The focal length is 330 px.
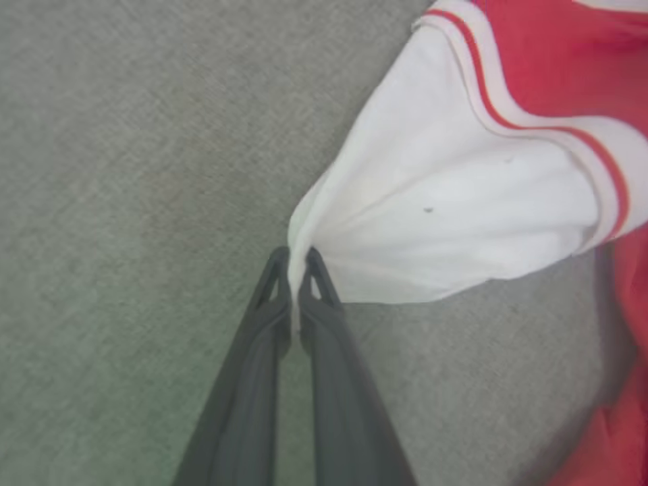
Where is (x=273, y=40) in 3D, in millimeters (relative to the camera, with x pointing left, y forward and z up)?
(19, 122, 77)

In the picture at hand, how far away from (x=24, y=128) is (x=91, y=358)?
0.08 metres

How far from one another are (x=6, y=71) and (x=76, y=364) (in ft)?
0.36

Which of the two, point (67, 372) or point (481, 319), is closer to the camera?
point (67, 372)

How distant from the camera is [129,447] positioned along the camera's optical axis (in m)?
0.10

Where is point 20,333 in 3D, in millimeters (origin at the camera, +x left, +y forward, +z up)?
(97, 99, -29)

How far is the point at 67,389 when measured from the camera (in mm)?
99

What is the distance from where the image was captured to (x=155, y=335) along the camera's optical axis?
10.5 centimetres

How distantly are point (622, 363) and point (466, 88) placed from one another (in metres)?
0.12

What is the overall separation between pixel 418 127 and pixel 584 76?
0.07 metres

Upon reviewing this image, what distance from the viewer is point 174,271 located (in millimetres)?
108

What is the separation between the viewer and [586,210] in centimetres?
10.6

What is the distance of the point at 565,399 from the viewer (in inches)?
4.95

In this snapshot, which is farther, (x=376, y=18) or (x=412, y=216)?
(x=376, y=18)

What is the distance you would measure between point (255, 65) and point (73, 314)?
0.348ft

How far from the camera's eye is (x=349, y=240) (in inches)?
4.17

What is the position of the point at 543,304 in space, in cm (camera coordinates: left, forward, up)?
(-8.3, 12.7, -2.3)

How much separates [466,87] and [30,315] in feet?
0.55

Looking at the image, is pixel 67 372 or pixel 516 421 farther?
pixel 516 421

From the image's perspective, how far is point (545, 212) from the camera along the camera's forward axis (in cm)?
10.6

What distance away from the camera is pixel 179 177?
4.38 inches
